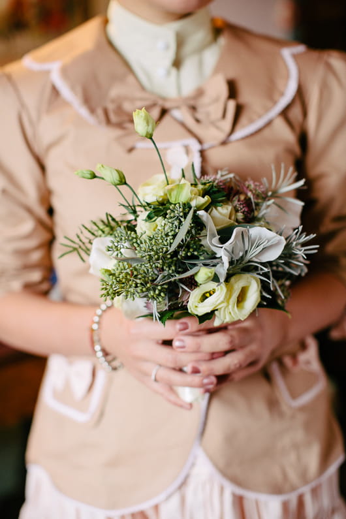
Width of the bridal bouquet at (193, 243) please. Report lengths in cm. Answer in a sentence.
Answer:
I'd estimate 23.0cm.
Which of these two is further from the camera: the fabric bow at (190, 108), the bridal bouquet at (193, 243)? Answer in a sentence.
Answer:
My answer is the fabric bow.
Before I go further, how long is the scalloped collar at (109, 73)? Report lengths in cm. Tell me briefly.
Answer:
31.4cm or so.
